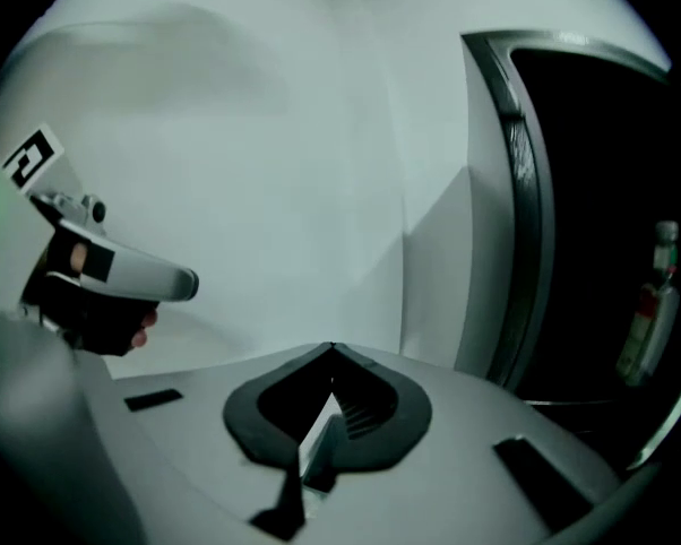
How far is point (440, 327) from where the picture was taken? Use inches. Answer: I'd estimate 18.1 in.
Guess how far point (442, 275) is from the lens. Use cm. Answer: It's roughly 43.7 cm from the lens.
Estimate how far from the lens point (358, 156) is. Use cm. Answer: The camera is 44.1 cm from point (358, 156).
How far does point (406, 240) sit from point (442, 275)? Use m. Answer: Straight line: 0.144 m.
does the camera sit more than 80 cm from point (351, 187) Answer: No.
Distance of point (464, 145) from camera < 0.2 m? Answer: No.
